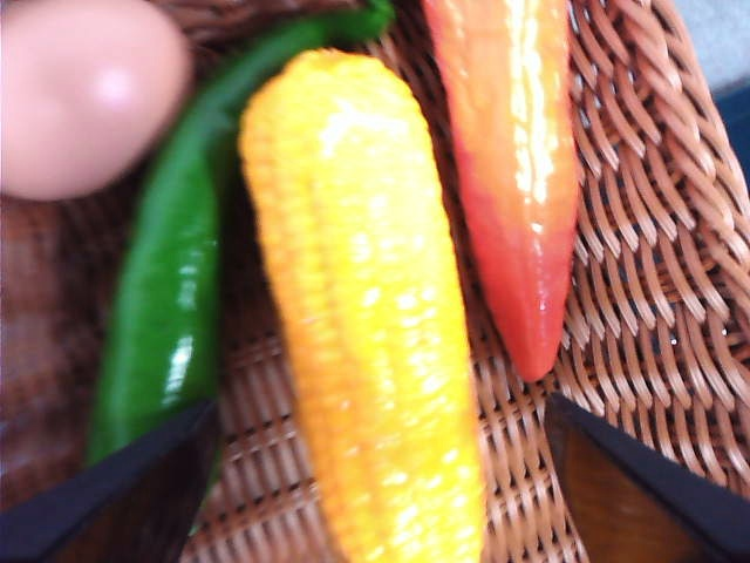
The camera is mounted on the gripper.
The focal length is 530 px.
**Question:** How far apart are the jaw tips and the basket located at column 654, row 358? Use inches. Tell me briefly.
**Answer:** Estimated at 3 inches.

**Question:** What direction, left or right, puts the gripper in line with the corn located at column 336, row 149? Tell me briefly.
**Answer:** I'd say left.

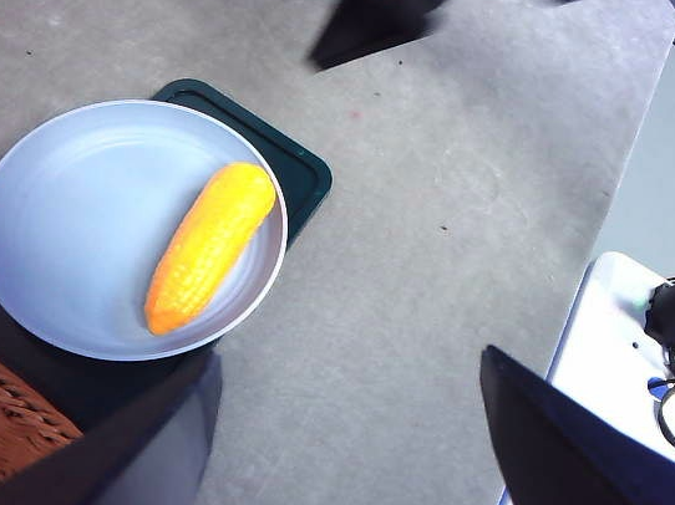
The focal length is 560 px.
**Question:** How far apart are the jaw tips and the basket located at column 4, row 427? Use inches. Tell me briefly.
**Answer:** Estimated at 11 inches.

**Question:** What direction, left or right, puts the gripper in line with the black tray located at column 87, row 388? Tell me briefly.
**Answer:** I'd say left.

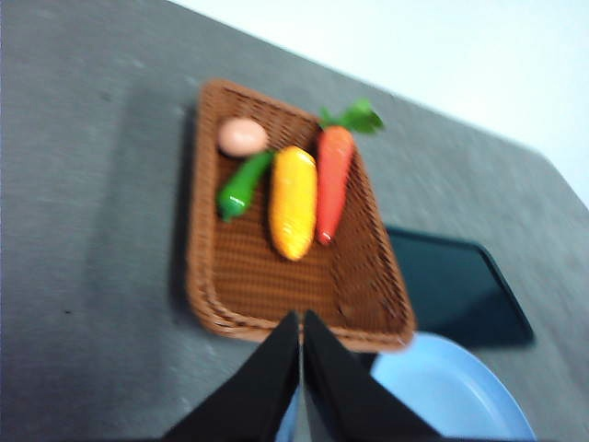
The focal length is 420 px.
**Question:** How far apart are the jaw tips and the corn located at column 293, row 198? Use inches. Tell me briefly.
**Answer:** Estimated at 11 inches.

**Question:** What direction, left or right, puts the gripper in line with the carrot located at column 336, row 146? Tell me briefly.
**Answer:** I'd say right.

